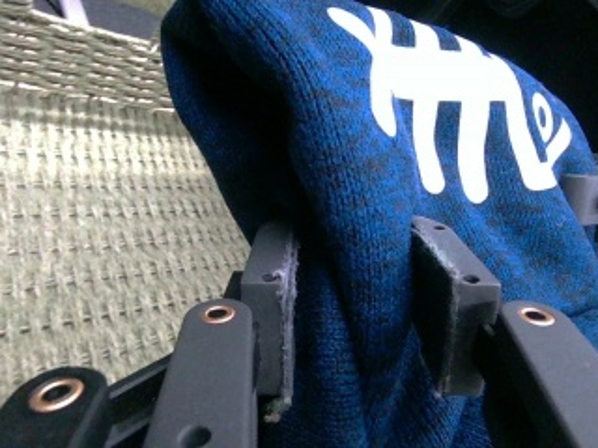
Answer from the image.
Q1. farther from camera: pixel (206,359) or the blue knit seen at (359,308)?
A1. The blue knit seen at (359,308)

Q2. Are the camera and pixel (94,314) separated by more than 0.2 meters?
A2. Yep

